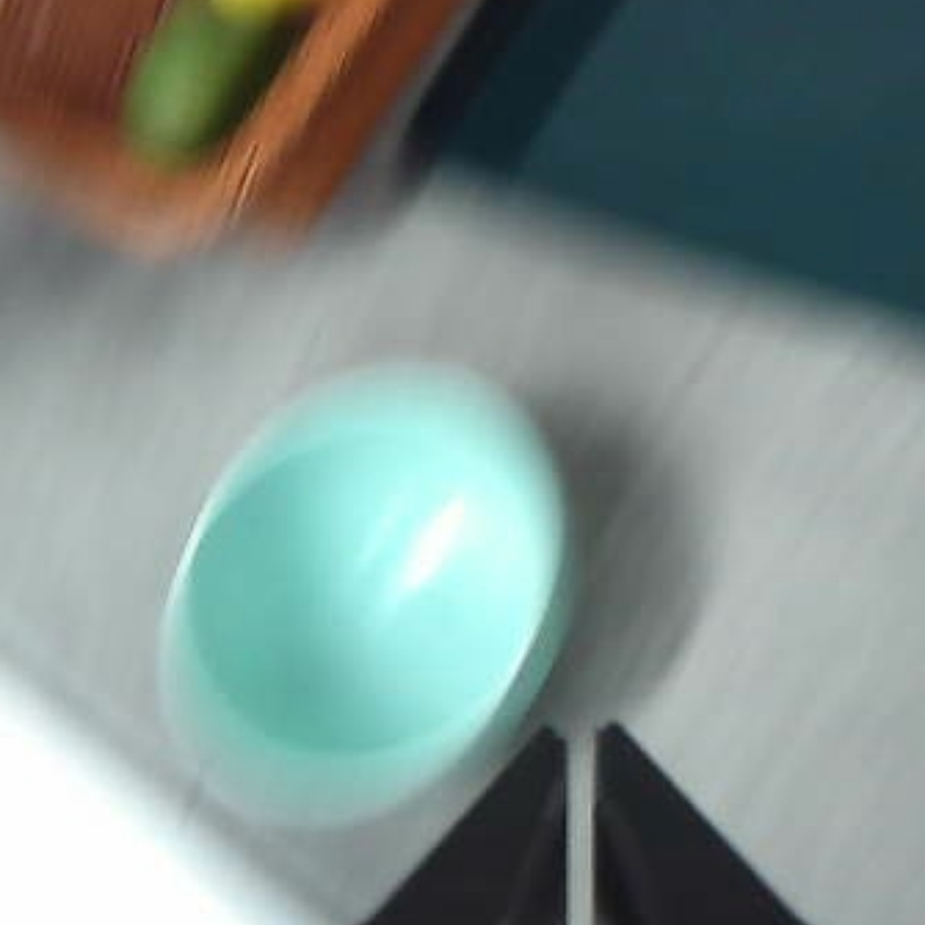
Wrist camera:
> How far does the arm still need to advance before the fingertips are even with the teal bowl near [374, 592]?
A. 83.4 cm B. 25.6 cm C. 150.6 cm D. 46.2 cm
B
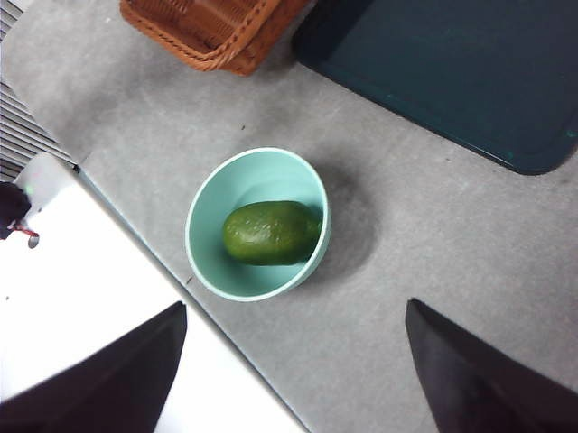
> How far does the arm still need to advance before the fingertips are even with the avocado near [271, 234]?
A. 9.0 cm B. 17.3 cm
B
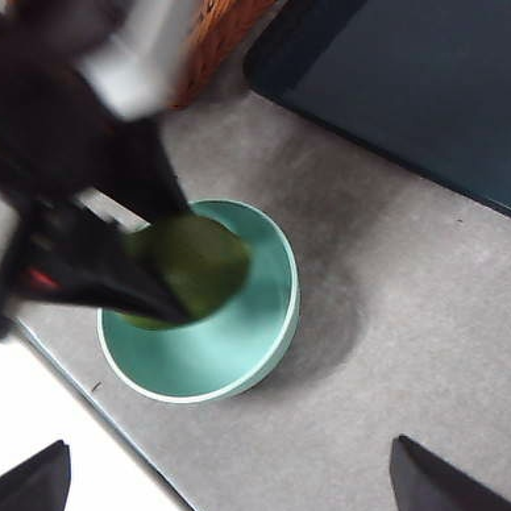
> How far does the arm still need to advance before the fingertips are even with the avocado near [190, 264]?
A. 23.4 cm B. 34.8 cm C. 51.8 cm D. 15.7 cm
D
